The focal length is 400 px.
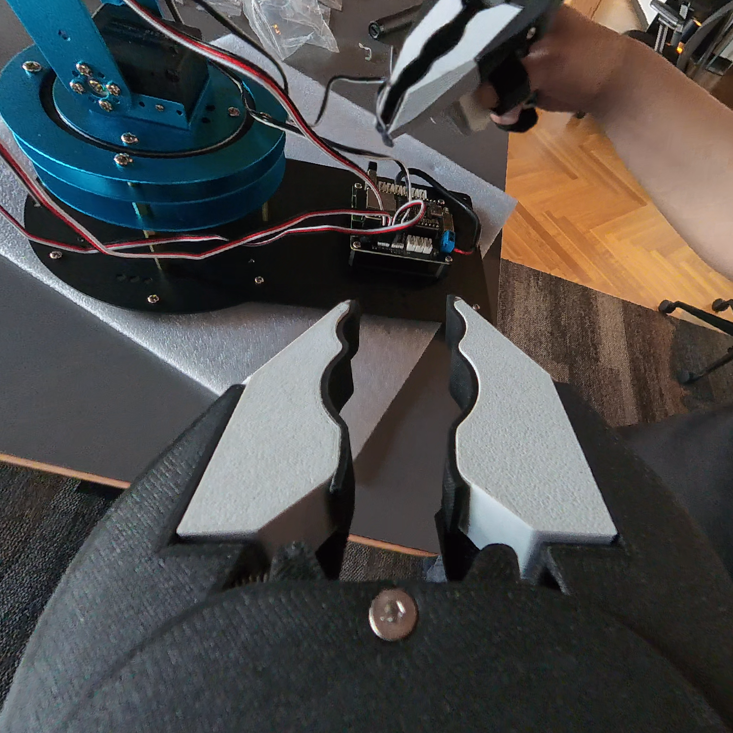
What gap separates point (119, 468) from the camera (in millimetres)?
198

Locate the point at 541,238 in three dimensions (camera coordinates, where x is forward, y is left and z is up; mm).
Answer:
(1898, -906, 651)

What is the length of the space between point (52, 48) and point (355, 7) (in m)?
0.439

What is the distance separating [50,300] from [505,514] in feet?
0.837

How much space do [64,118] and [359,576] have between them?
1179 mm

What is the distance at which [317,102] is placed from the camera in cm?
34.2

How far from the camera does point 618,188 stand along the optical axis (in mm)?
2254

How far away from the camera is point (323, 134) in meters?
0.326

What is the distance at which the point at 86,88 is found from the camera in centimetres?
16.8

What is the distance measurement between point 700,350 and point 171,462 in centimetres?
236.6

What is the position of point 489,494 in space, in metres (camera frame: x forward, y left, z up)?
(0.068, -0.022, -0.022)

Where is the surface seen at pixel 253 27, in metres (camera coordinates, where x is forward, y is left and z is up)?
(0.357, 0.102, 0.313)

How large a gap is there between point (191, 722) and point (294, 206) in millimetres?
274

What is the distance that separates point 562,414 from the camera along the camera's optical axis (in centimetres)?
8.2

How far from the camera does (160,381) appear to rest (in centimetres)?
21.7

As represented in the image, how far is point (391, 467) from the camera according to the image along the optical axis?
217mm

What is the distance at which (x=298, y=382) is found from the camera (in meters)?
0.097

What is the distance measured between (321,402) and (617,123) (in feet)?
1.175
